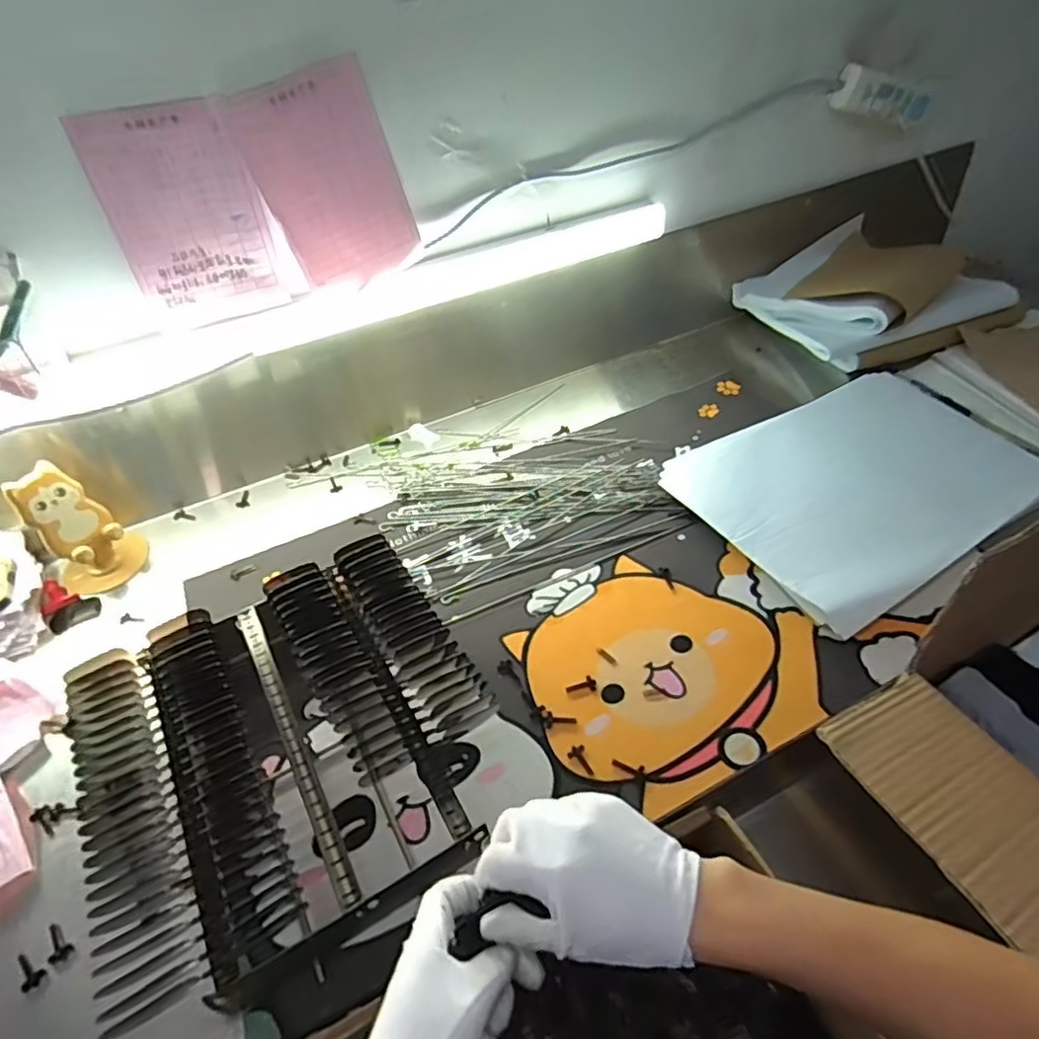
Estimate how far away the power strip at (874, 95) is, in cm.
86.7
